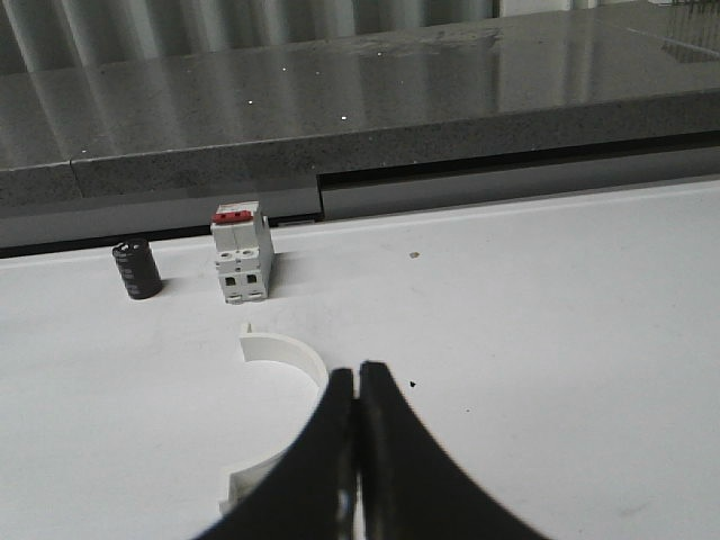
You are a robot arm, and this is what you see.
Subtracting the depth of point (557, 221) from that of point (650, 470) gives -0.24 meters.
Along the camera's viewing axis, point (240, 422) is 0.35 meters out.
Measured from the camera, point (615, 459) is 0.30 meters away.
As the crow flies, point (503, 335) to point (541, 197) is 0.24 meters.
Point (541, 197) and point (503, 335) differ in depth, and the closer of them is point (503, 335).
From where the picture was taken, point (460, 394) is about 0.35 meters away.
